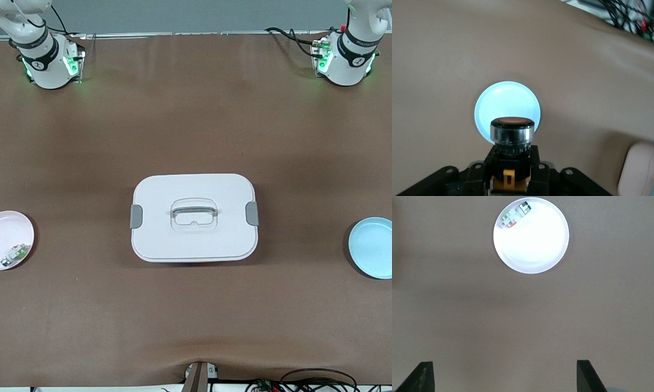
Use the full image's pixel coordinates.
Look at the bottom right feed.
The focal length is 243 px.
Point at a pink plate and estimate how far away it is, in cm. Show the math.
Pixel: (538, 251)
Endpoints: (531, 197), (531, 274)
Size in the image = 274 - 197 = 77 px
Actual size ≈ 18.6 cm
Depth = focal length * actual size / size in the image = 243 * 18.6 / 77 = 58.7 cm
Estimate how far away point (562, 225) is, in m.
0.593
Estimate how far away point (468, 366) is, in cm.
68.4
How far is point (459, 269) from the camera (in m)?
0.633
